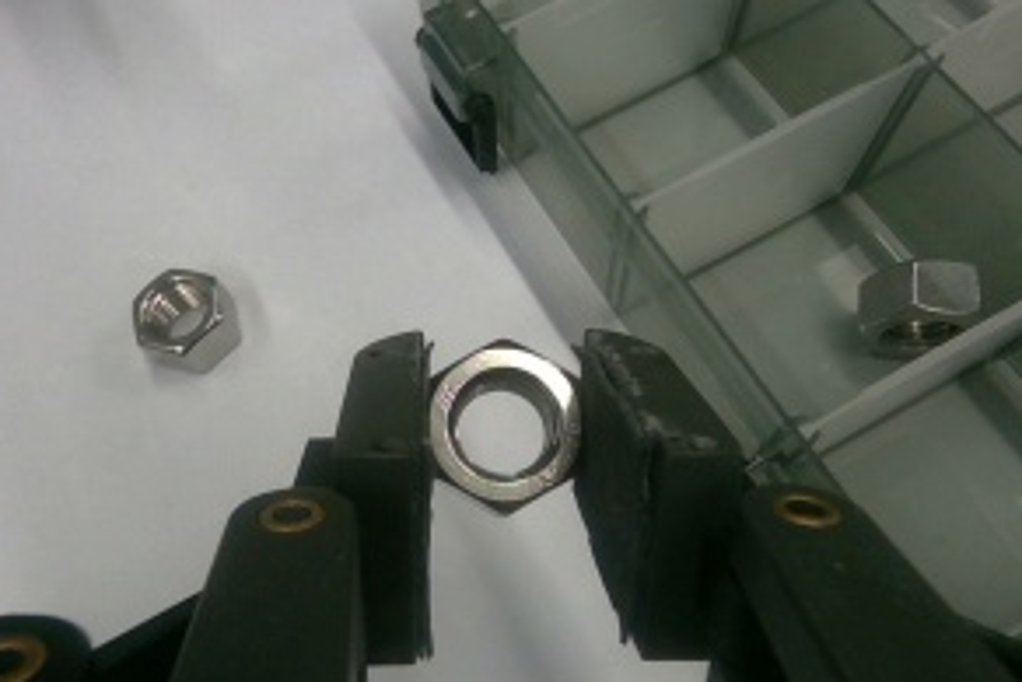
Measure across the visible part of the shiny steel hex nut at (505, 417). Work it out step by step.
Real size: about 2.1 cm
Edge pixels: (505, 344), (505, 512)
Size in pixels = 512 - 344 = 168 px
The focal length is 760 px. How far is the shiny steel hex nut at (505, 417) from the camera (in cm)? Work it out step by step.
Depth = focal length * real size / size in pixels = 760 * 2.1 / 168 = 9.5 cm
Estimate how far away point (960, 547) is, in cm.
14.8
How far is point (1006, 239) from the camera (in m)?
0.14
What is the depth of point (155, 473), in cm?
17.2
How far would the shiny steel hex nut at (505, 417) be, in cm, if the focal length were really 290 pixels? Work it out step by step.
Depth = focal length * real size / size in pixels = 290 * 2.1 / 168 = 3.6 cm
